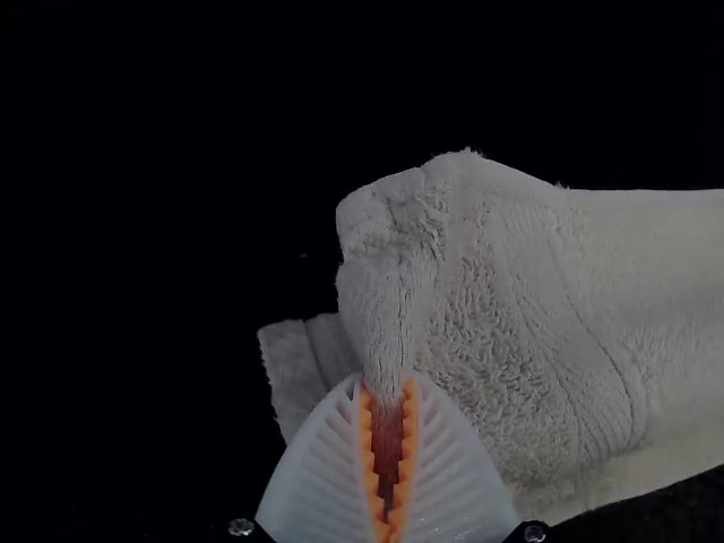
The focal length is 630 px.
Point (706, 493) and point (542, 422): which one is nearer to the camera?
point (542, 422)

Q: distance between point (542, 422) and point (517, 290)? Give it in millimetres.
~35 mm

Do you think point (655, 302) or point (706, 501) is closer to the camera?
point (655, 302)

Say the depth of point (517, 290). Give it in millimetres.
~155 mm

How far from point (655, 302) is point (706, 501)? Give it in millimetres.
~103 mm

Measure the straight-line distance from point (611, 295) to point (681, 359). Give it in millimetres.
~31 mm

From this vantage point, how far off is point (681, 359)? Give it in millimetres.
~163 mm

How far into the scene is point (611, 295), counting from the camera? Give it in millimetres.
~161 mm

